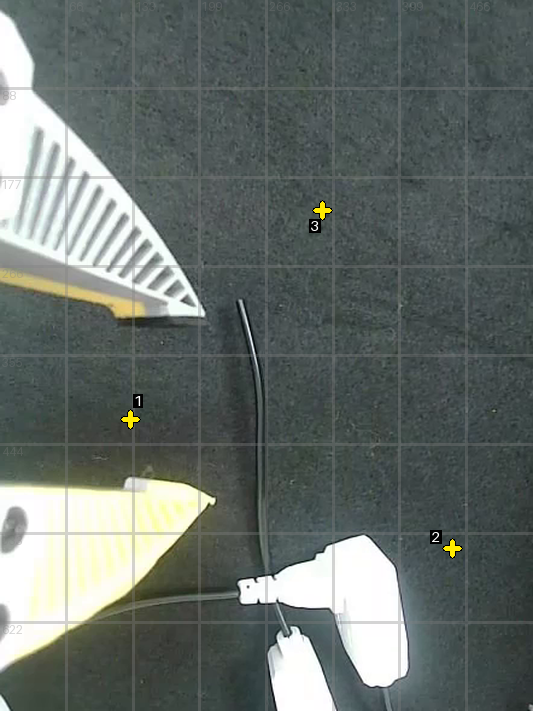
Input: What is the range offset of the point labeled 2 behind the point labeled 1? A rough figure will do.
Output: Approx. 4 cm.
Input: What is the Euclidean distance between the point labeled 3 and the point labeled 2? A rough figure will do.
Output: Approx. 15 cm.
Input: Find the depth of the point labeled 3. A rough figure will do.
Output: Approx. 21 cm.
